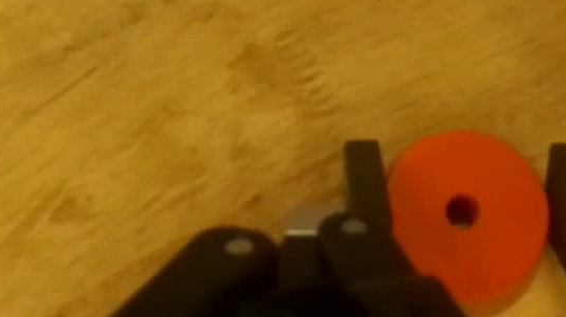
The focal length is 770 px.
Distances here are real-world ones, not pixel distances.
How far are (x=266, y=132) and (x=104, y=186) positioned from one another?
0.039 meters

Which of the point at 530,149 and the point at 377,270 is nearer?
the point at 377,270

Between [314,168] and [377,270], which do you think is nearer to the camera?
[377,270]

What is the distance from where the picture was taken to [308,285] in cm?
12.0

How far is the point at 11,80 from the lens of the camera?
18.5 centimetres

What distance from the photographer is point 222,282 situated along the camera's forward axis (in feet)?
0.365

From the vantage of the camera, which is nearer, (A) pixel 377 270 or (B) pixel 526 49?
(A) pixel 377 270

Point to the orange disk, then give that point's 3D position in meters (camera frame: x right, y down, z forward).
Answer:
(471, 250), at (0.041, 0.020, 0.166)

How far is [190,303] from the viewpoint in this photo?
0.350 feet

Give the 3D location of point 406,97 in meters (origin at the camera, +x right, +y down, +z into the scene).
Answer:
(0.030, -0.015, 0.183)

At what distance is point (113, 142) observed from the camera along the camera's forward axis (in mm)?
181

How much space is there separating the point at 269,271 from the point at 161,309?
0.063 feet

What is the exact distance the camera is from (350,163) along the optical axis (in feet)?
0.496

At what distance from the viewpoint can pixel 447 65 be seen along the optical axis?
185 millimetres

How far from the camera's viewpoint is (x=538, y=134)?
0.181m

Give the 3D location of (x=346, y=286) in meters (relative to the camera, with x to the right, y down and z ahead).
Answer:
(0.009, 0.018, 0.109)

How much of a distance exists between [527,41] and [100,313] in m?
0.119
